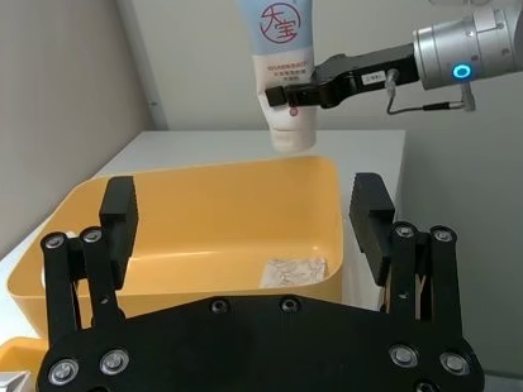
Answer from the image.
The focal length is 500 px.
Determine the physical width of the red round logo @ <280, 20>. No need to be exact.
The red round logo @ <280, 20>: about 0.04 m.
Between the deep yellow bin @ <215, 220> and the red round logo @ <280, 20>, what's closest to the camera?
The red round logo sits closer.
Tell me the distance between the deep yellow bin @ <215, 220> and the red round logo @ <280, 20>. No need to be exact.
0.23 m or so.
